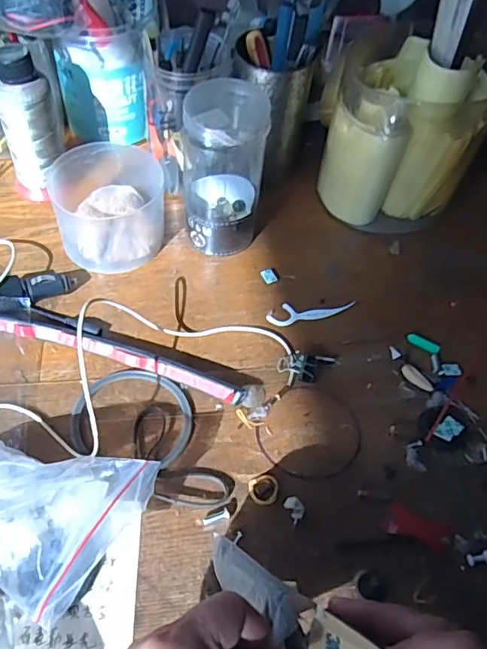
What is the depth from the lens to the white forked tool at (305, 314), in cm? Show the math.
Edge pixels: (265, 319), (356, 301)
Actual size across the line of sight ≈ 7.6 cm
Apparent size = √((356 - 265)² + (319 - 301)²) = 93 px
Focal length ≈ 540 px
Distance = focal length × actual size / apparent size = 540 × 7.6 / 93 = 44.1 cm
